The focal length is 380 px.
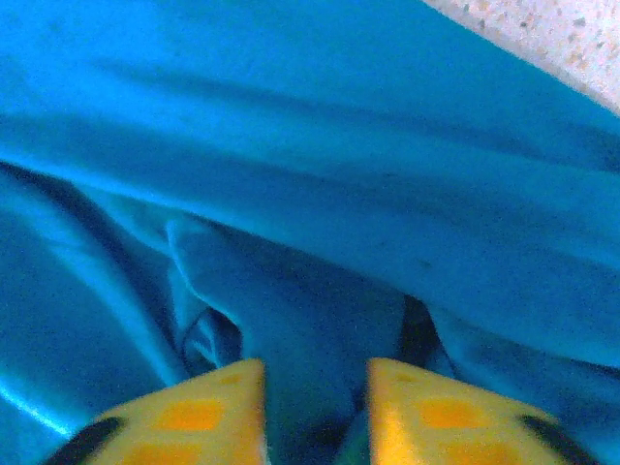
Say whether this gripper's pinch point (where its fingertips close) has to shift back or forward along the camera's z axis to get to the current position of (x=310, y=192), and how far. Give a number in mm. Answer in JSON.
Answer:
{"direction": "forward", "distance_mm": 21}

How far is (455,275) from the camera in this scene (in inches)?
4.33

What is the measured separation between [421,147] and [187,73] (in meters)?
0.08

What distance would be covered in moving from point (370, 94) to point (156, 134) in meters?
0.07

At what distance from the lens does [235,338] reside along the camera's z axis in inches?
4.30

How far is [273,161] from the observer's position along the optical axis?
11.7cm

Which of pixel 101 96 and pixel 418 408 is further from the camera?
pixel 101 96

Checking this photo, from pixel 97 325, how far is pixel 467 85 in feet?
0.44

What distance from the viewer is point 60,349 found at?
0.10 meters

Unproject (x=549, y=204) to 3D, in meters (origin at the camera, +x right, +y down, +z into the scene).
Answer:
(0.071, -0.009, 0.113)

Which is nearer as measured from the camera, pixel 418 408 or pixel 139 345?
pixel 418 408

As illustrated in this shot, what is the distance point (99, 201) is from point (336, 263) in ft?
0.26

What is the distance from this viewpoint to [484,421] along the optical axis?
0.06 m

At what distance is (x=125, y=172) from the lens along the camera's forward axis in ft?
0.38

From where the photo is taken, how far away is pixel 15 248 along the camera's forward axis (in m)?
0.11

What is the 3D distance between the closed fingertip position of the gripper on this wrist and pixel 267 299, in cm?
2.5

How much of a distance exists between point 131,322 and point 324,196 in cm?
6.8

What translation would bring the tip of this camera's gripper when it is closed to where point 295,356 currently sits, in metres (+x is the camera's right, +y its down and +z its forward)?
(-0.005, -0.003, 0.007)

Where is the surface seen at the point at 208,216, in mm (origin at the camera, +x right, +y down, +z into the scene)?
(-30, -6, 112)

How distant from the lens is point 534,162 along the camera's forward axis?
0.373 ft

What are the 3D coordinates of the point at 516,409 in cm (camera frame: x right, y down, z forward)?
(3.5, 3.0, 6.5)

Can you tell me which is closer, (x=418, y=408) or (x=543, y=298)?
(x=418, y=408)

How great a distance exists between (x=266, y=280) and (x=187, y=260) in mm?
24

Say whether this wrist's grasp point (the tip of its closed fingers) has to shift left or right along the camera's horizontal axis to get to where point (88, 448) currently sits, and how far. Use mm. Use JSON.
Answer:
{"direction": "left", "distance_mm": 34}

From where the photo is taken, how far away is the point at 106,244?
0.395ft
